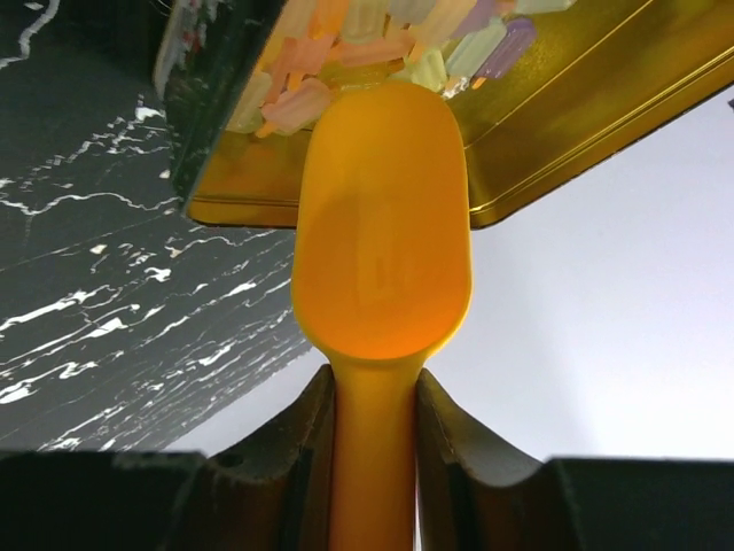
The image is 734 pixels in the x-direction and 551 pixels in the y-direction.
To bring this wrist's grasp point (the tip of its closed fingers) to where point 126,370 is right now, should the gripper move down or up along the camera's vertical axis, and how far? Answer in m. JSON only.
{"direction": "down", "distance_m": 0.049}

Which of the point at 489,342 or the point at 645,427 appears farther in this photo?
the point at 489,342

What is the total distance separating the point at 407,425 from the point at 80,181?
0.164 meters

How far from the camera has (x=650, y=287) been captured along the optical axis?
49.3cm

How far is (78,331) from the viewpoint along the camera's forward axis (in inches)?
10.38

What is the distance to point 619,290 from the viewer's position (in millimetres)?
520

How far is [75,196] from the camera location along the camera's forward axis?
0.614ft

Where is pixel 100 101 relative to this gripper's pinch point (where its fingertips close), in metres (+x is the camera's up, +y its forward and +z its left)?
(0.083, 0.010, 0.095)

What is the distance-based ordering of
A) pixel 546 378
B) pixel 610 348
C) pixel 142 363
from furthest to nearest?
pixel 546 378, pixel 610 348, pixel 142 363

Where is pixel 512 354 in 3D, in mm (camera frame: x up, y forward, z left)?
(-112, 683, -214)

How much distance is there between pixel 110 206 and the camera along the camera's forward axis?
0.674 ft

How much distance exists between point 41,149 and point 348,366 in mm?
138

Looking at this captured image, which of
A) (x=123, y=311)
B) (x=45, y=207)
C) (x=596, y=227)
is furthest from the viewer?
(x=596, y=227)

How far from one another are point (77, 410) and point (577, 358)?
567 mm

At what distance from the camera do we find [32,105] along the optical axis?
0.469 ft

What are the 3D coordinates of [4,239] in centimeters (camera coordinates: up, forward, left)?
(1.7, 17.9, 14.8)

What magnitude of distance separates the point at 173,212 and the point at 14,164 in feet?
0.289

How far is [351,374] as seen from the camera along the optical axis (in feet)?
0.382

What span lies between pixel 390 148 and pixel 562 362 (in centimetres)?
58.7

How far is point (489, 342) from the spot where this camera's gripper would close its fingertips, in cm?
59.2

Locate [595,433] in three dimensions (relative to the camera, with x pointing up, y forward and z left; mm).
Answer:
(-22, 66, -33)

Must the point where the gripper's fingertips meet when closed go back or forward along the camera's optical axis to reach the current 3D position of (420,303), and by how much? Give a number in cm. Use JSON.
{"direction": "back", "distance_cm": 3.5}

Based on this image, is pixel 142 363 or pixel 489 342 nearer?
pixel 142 363

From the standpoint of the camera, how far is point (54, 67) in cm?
13.8

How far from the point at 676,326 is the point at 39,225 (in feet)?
1.879

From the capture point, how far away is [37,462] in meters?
0.041

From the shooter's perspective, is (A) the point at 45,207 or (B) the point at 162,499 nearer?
(B) the point at 162,499
